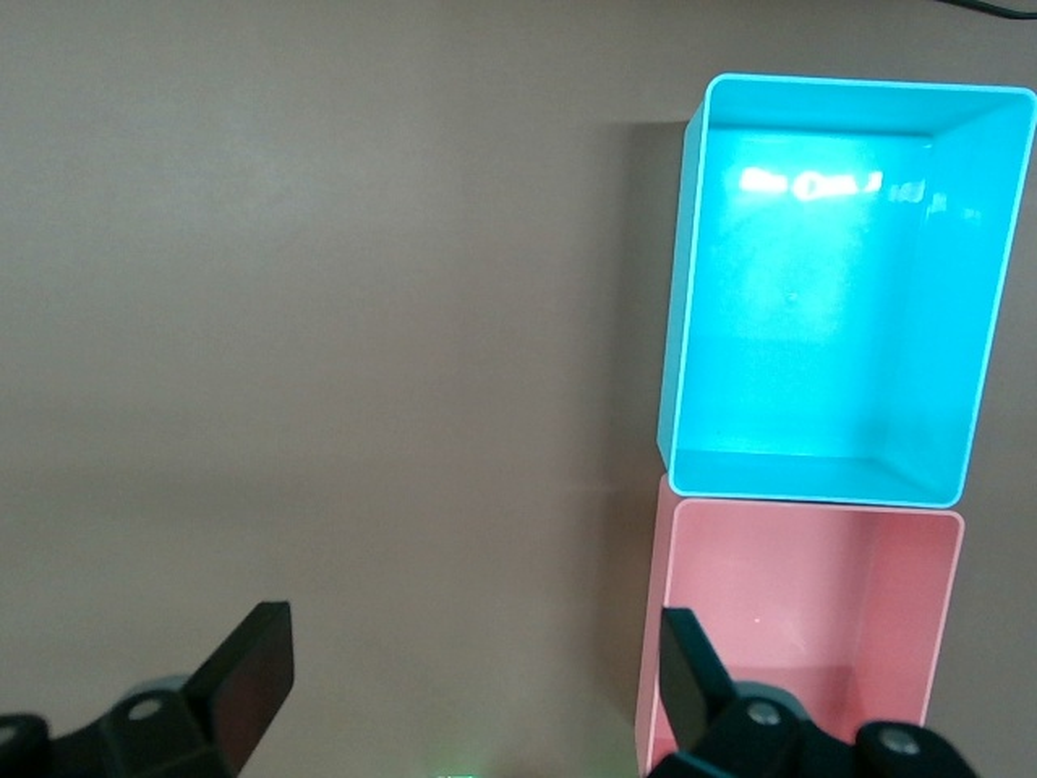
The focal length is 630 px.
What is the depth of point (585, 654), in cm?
64.9
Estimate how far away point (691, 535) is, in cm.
62.0
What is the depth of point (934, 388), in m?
0.534
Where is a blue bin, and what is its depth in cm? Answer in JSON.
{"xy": [848, 211], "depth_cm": 56.1}
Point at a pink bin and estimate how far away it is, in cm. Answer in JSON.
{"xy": [819, 600], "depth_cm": 63.3}
